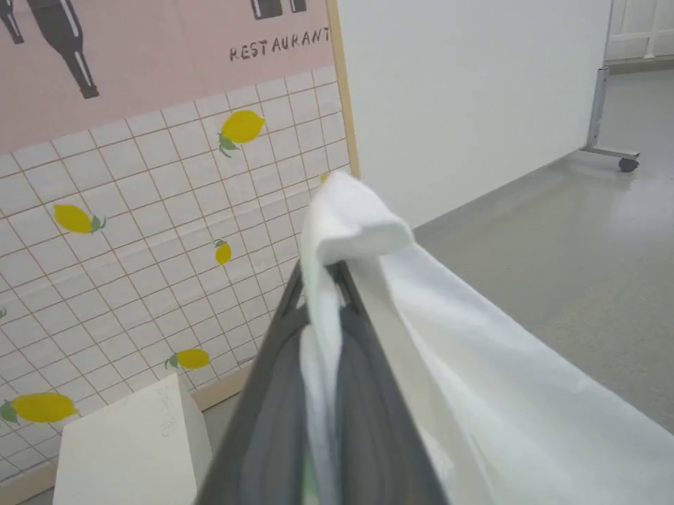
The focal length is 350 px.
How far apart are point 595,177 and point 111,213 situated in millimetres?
1533

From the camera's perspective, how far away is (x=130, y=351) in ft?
1.920

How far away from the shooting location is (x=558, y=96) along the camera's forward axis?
1.175 m

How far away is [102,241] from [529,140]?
1284mm

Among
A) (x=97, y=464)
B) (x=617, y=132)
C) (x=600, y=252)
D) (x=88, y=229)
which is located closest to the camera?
(x=88, y=229)

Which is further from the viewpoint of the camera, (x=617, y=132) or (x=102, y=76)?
(x=617, y=132)

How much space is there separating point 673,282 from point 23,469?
56.79 inches

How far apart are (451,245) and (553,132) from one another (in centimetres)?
57.9

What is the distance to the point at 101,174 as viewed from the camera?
0.453m

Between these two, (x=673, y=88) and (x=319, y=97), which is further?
(x=673, y=88)

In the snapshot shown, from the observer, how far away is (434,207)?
109.1 centimetres

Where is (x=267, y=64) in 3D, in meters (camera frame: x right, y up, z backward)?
(-0.106, 0.291, -0.509)

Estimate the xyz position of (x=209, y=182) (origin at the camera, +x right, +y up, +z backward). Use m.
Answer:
(-0.207, 0.113, -0.537)

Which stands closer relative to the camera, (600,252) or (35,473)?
(35,473)

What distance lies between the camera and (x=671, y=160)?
4.285 ft

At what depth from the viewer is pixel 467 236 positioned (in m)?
1.147

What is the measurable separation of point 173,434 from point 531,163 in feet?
4.374

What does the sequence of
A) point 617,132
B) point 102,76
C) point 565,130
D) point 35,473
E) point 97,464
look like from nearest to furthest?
point 102,76, point 97,464, point 35,473, point 565,130, point 617,132

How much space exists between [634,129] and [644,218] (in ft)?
2.705

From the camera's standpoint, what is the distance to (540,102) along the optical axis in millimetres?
1140

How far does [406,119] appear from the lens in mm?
894

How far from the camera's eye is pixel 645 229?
3.338 feet

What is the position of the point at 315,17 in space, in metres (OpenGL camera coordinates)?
(-0.033, 0.368, -0.516)
